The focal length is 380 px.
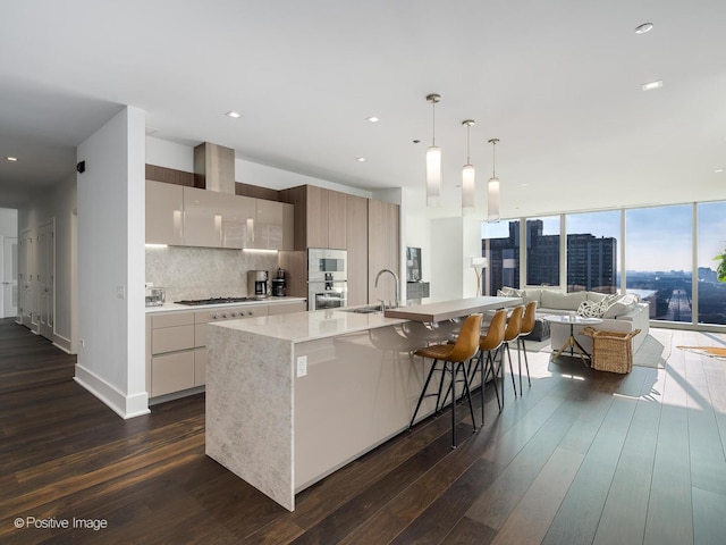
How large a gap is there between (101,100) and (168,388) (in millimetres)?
2634

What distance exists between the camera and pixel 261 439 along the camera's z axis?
86.4 inches

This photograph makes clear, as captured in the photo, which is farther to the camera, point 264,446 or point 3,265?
point 3,265

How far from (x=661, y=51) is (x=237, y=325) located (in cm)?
332

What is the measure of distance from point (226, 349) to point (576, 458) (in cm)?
245

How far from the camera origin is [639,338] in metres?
5.97

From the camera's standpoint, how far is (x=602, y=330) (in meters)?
5.22

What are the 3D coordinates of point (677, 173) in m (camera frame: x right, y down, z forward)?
(4.67, -1.47, 5.60)

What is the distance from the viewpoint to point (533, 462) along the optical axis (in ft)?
8.15

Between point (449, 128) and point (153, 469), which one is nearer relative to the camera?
point (153, 469)

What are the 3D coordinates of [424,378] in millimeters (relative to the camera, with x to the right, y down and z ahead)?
(522, 895, 3188)

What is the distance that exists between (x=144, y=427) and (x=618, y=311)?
6.06m

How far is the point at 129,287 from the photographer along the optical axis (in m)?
3.32

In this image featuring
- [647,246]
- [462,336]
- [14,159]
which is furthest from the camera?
[647,246]

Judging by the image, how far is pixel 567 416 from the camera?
3275 mm

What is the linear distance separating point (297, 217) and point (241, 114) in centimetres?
177

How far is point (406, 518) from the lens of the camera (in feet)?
6.37

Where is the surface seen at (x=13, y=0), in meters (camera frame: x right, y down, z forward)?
(-1.85, -1.43, 1.99)

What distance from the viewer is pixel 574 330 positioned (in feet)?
18.2

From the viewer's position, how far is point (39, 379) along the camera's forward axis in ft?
14.2

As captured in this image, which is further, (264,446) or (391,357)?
(391,357)

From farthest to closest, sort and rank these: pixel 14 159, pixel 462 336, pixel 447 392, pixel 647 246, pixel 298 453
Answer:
pixel 647 246, pixel 14 159, pixel 447 392, pixel 462 336, pixel 298 453

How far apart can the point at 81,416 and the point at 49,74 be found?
2.76 m
